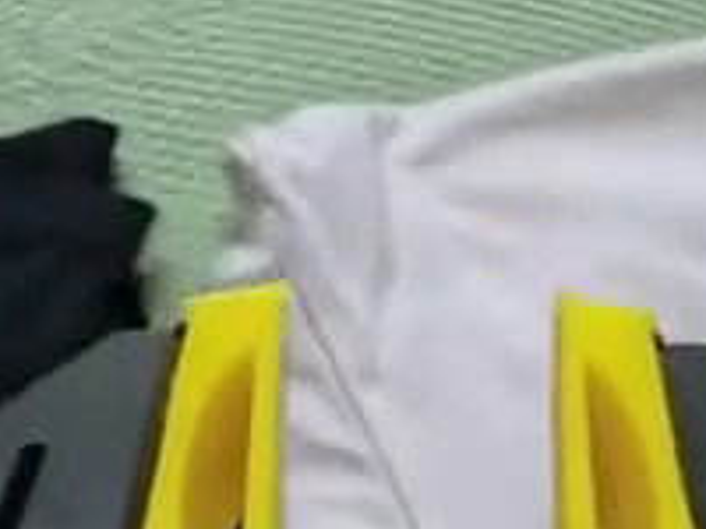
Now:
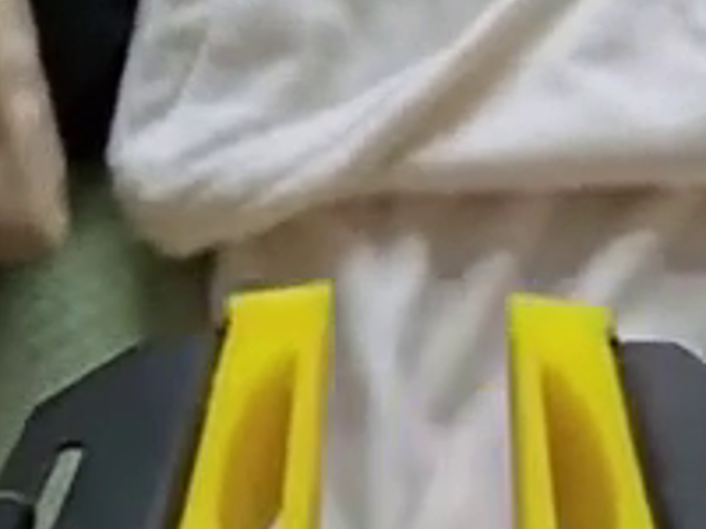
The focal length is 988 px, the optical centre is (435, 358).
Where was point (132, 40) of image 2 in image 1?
out of view
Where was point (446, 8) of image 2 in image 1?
out of view
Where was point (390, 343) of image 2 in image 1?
out of view
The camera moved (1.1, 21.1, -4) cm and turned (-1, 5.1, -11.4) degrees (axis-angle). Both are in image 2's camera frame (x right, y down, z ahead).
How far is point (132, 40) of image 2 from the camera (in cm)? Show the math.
Match in image 1: out of view, so can't triangulate
Estimated depth ≈ 21.0 cm
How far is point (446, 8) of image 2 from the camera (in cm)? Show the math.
Match in image 1: out of view, so can't triangulate
Estimated depth ≈ 23.5 cm
